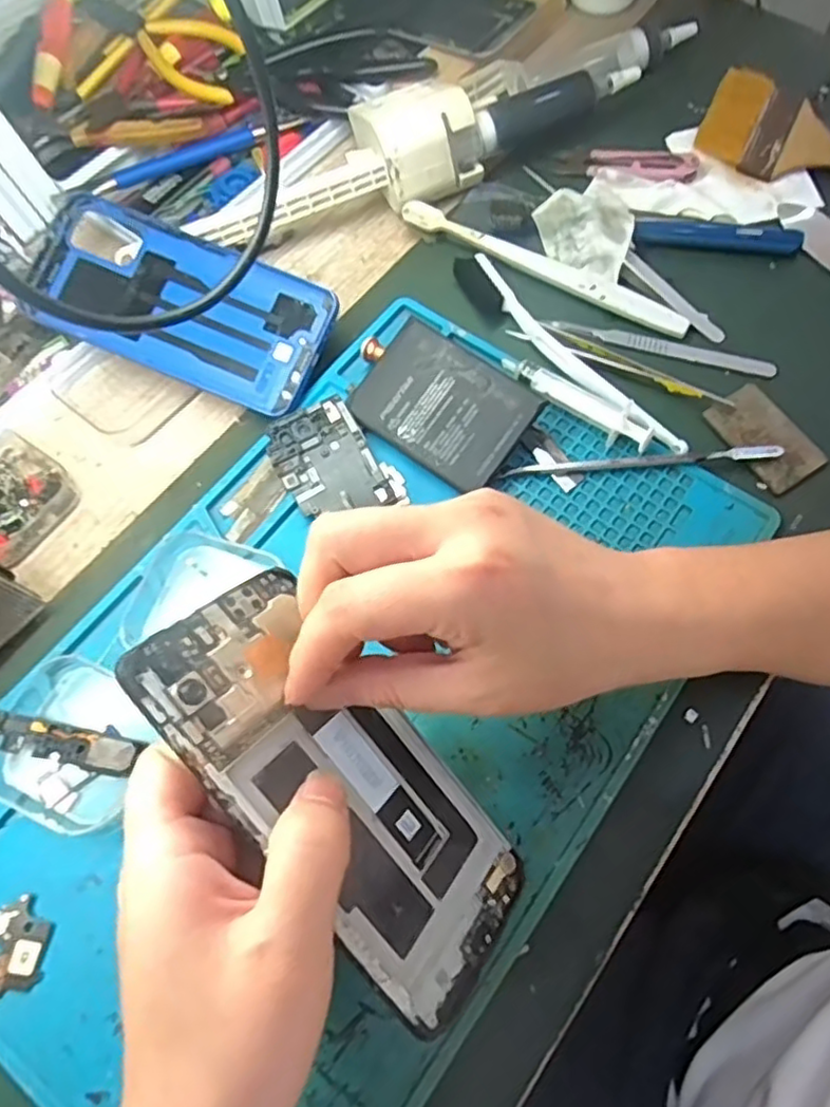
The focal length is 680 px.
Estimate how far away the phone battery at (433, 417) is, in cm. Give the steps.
Edge pixels: (376, 362), (511, 453)
Actual size parallel to the image plane ≈ 8.6 cm
Size in pixels = sqrt((511 - 376)^2 + (453 - 362)^2) = 163 px
Distance = focal length * actual size / size in pixels = 680 * 8.6 / 163 = 35.9 cm
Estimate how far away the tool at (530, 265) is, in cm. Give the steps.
Edge pixels: (401, 209), (688, 329)
Actual size parallel to the image plane ≈ 18.1 cm
Size in pixels = sqrt((688 - 401)^2 + (329 - 209)^2) = 311 px
Distance = focal length * actual size / size in pixels = 680 * 18.1 / 311 = 39.6 cm
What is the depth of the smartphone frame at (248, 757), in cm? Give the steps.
Edge pixels: (158, 631), (462, 1003)
Actual size parallel to the image plane ≈ 17.0 cm
Size in pixels = sqrt((462 - 158)^2 + (1003 - 631)^2) = 480 px
Distance = focal length * actual size / size in pixels = 680 * 17.0 / 480 = 24.1 cm
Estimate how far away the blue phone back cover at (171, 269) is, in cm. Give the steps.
Edge pixels: (42, 246), (320, 360)
Actual size parallel to the image plane ≈ 16.5 cm
Size in pixels = sqrt((320 - 42)^2 + (360 - 246)^2) = 300 px
Distance = focal length * actual size / size in pixels = 680 * 16.5 / 300 = 37.4 cm
